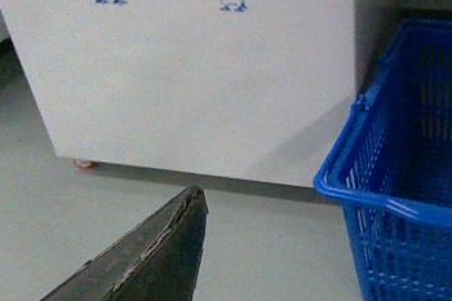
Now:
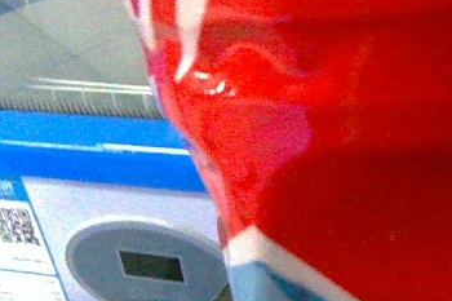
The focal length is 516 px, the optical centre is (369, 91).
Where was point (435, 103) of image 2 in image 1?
out of view
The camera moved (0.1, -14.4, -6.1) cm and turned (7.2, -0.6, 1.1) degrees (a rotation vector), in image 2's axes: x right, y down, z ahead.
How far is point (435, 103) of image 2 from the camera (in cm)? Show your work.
Same point in image 1: out of view, so can't triangulate
Depth: about 5.9 cm
